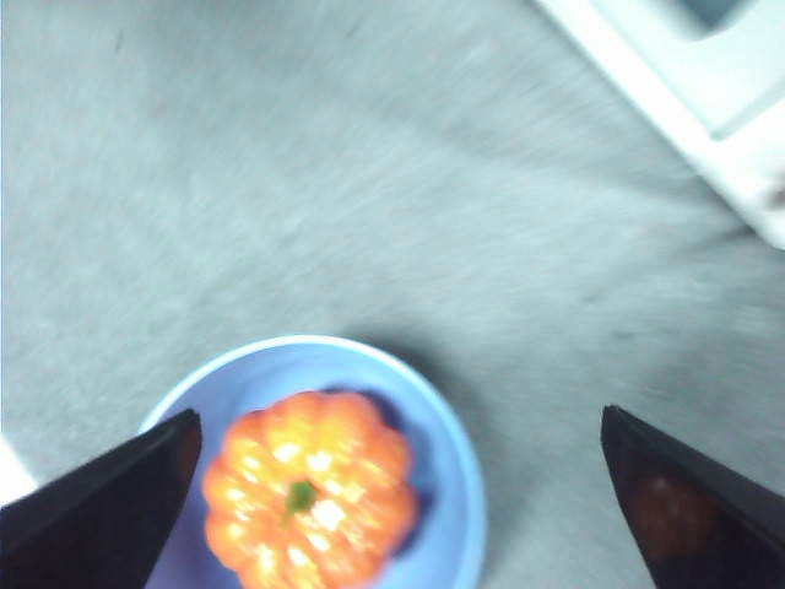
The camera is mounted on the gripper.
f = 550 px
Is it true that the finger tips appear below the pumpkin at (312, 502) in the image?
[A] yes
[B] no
[B] no
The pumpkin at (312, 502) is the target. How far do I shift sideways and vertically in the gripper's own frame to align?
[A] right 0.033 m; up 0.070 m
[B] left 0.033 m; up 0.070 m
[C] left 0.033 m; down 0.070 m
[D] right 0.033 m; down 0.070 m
[C] left 0.033 m; down 0.070 m
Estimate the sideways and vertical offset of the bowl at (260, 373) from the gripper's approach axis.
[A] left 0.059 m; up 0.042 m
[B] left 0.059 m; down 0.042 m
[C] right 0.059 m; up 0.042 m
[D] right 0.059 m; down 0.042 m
[B] left 0.059 m; down 0.042 m
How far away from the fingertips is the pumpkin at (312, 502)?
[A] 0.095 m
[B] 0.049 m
[A] 0.095 m
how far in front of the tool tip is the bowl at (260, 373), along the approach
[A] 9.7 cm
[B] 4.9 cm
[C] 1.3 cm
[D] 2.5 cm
[A] 9.7 cm
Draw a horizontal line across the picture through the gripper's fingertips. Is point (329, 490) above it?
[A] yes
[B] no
[B] no
